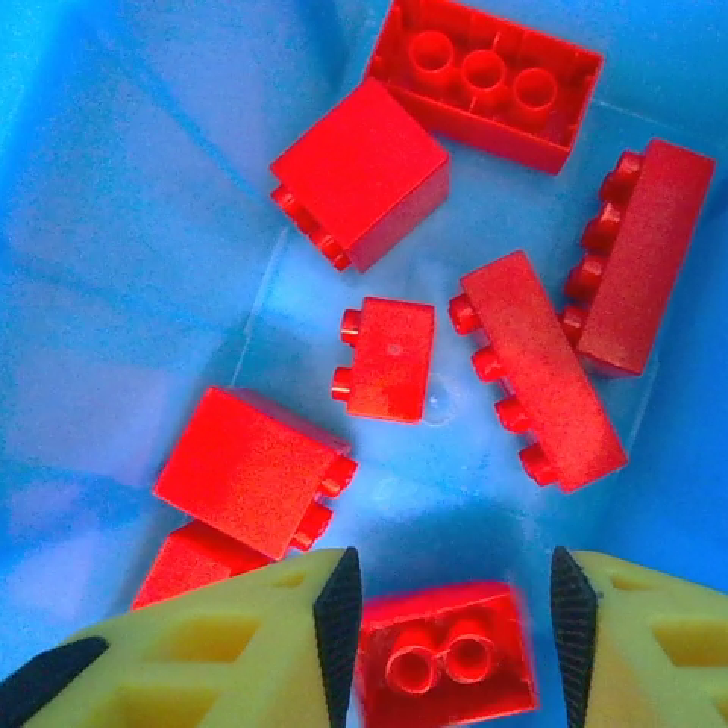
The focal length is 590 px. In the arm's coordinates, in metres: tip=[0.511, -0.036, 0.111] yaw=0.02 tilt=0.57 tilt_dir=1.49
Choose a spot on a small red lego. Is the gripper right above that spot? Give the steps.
Small red lego: pixel (446, 655)
Going straight down, the gripper lands at: (440, 500)
Gap right in the image ≈ 0.001 m
Gap up in the image ≈ -0.036 m
Image right, in the arm's axes = (cos(yaw), sin(yaw)) = (cos(0.02), sin(0.02)) = (1.000, 0.020)
Image up, in the arm's axes = (-sin(yaw), cos(yaw)) = (-0.020, 1.000)
Move = gap right × image right + gap up × image up = 0.001 × (1.000, 0.020) + (-0.036) × (-0.020, 1.000) = (0.002, -0.036) m
Goal = tip + move = (0.511, -0.036) + (0.002, -0.036) = (0.513, -0.072) m
Length of the move = √(0.002² + (-0.036)²) = 0.036 m
Lined up (within 0.02 m)? 0.036 ≥ 0.02, so no
